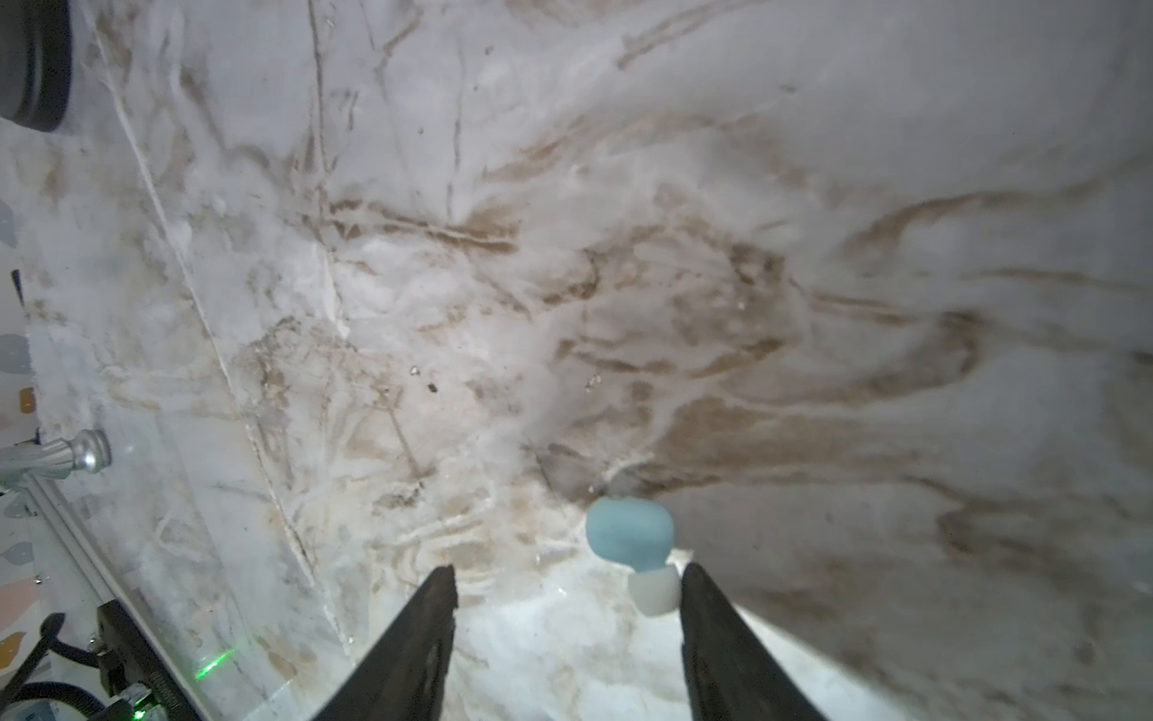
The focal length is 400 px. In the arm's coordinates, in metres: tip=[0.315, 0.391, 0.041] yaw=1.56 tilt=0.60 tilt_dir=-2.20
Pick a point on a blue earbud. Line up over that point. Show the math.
Blue earbud: pixel (629, 530)
Where the gripper would land: (589, 555)
Error right in the picture ≈ 0.011 m
Error up in the picture ≈ 0.009 m
Picture right, in the arm's axes = (cos(yaw), sin(yaw)) = (cos(1.56), sin(1.56)) = (0.011, 1.000)
Picture up, in the arm's axes = (-sin(yaw), cos(yaw)) = (-1.000, 0.011)
Move = error right × picture right + error up × picture up = 0.011 × (0.011, 1.000) + 0.009 × (-1.000, 0.011) = (-0.009, 0.011) m
Target = tip + move = (0.315, 0.391) + (-0.009, 0.011) = (0.306, 0.402) m
Length of the move = √((-0.009)² + 0.011²) = 0.014 m
Lined up already (within 0.02 m)? 0.014 < 0.02, so yes
